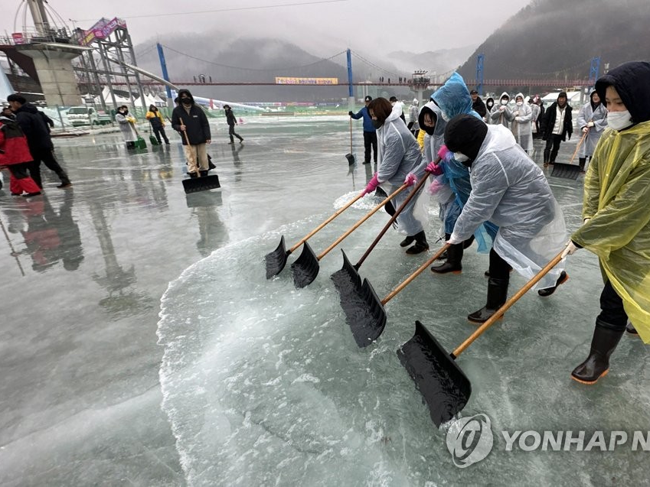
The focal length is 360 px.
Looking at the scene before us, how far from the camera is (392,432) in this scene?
1689mm

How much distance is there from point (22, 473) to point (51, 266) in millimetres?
2653

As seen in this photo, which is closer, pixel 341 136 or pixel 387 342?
pixel 387 342

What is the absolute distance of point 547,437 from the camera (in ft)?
5.29

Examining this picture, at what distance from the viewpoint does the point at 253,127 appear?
27.6 m

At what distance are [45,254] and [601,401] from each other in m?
5.04

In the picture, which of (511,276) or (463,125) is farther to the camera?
(511,276)

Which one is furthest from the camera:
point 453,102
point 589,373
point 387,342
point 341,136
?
point 341,136

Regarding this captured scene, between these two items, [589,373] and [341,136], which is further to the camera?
[341,136]

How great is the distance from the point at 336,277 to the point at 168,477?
179 centimetres

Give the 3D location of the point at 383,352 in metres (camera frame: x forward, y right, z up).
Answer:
(2.23, 0.37, -0.67)

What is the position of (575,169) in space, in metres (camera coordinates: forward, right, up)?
(6.61, 4.69, 1.39)

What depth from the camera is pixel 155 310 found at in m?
2.87

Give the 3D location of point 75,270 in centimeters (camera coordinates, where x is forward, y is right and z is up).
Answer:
(367, -244, -26)

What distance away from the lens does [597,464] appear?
4.87 ft

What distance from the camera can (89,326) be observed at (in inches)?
107

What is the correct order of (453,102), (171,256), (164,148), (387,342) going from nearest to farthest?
(387,342) → (453,102) → (171,256) → (164,148)

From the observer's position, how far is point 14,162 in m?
6.52

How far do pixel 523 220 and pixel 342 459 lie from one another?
1.71 metres

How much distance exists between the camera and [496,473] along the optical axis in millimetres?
1486

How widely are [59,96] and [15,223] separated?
35524 millimetres

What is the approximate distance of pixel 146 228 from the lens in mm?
4761

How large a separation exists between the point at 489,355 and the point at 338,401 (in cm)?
98
